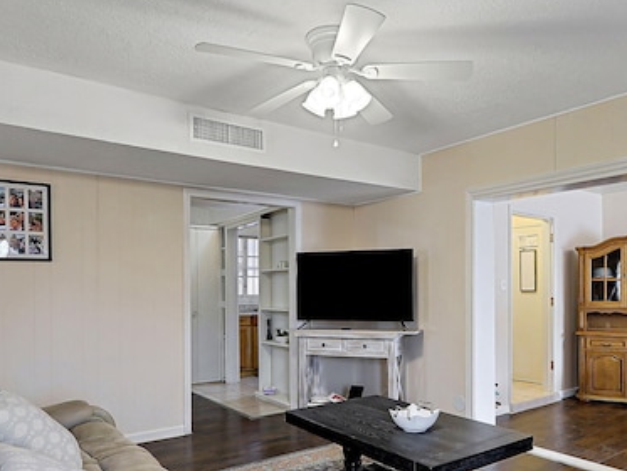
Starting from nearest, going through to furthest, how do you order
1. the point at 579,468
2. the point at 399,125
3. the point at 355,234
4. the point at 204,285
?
the point at 579,468 → the point at 399,125 → the point at 355,234 → the point at 204,285

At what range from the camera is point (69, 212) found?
4.11m

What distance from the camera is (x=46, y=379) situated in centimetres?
391

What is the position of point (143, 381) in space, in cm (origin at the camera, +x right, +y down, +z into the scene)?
(-135, 118, 429)

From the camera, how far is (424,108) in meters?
3.52

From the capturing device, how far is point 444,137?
4.16 meters

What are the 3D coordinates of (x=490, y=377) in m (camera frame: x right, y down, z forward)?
(1.48, 1.19, 4.14)

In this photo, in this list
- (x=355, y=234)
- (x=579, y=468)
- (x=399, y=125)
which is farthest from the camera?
(x=355, y=234)

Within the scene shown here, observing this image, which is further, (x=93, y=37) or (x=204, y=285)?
(x=204, y=285)

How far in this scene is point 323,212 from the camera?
546 centimetres

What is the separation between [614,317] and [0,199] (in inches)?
226

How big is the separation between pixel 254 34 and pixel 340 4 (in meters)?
0.50

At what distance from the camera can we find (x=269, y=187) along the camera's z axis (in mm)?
4648

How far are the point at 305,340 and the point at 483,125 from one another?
97.2 inches

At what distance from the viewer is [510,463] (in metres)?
3.35

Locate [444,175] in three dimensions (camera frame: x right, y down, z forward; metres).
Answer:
(1.14, -0.51, 4.47)

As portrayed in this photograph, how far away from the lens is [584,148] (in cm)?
334

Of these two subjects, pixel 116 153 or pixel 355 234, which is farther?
pixel 355 234

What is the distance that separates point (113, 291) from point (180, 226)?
29.7 inches

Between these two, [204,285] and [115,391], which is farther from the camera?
[204,285]

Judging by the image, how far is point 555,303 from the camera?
5.42 metres

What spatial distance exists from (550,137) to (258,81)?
2015mm

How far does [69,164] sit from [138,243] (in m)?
0.80
